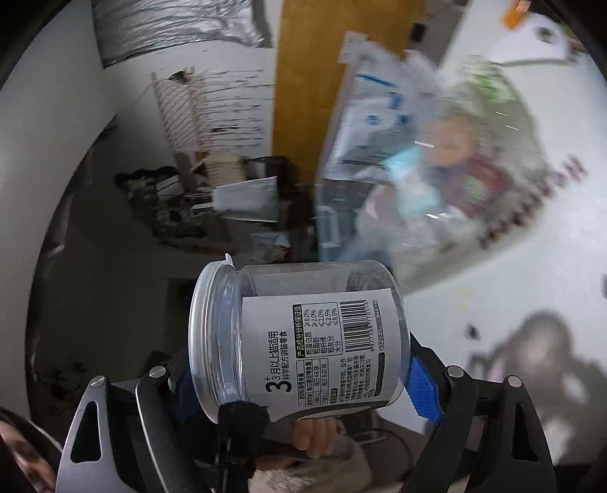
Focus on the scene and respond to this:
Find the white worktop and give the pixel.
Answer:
[531,288]

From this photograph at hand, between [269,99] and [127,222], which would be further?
[127,222]

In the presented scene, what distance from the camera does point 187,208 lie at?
5.318 feet

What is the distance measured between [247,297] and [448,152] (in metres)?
0.346

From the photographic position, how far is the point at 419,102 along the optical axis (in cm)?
28.8

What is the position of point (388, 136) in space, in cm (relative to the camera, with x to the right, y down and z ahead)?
(15.4, -23.3, 37.5)

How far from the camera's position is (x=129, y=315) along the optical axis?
1.939m

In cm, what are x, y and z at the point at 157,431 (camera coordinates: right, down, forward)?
(-4.3, 4.9, 4.3)

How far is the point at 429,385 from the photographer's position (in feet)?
0.230

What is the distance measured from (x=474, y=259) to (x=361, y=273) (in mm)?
328

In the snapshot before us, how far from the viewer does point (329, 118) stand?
1.040 m

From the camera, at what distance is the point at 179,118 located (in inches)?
37.01

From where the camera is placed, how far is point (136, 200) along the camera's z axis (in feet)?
4.745

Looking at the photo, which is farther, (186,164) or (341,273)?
(186,164)

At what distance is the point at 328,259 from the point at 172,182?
1.381m

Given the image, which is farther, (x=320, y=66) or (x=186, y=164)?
(x=186, y=164)

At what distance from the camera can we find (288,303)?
90mm

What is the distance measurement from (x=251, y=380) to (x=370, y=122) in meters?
0.424
